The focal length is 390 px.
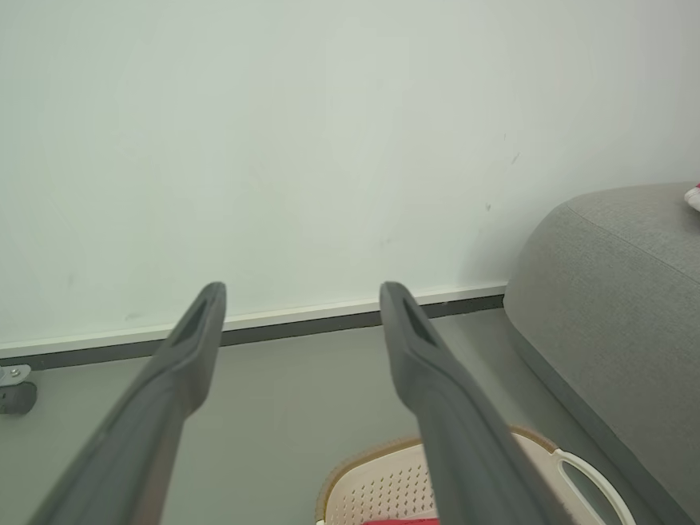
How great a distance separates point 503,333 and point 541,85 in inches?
18.52

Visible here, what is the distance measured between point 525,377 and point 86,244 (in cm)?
80.7

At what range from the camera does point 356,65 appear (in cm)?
58.0

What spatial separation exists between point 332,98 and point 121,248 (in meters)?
0.417

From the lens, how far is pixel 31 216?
532 mm

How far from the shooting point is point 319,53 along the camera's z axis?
21.93 inches

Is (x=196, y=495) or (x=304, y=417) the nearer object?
(x=196, y=495)

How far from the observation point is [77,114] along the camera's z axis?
19.46 inches

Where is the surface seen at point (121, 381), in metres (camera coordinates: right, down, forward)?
(-0.418, 0.219, 0.649)

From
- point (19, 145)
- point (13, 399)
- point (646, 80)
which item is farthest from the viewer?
point (646, 80)

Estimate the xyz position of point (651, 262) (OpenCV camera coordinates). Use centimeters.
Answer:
(36.9, 0.1, 50.7)

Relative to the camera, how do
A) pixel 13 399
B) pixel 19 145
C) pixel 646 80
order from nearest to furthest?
pixel 19 145 → pixel 13 399 → pixel 646 80

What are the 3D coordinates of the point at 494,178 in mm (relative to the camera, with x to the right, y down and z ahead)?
(262, -152, 745)

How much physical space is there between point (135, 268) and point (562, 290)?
0.679m

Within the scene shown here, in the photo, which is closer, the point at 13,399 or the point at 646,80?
the point at 13,399

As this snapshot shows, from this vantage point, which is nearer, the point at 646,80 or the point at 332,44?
the point at 332,44

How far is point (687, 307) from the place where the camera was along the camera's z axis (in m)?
0.461

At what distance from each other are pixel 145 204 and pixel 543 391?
753 mm

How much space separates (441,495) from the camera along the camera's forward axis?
0.076 metres

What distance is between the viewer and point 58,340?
628 mm

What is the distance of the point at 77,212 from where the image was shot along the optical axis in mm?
550

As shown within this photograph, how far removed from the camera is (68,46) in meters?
0.457

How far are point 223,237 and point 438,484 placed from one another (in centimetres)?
61.8
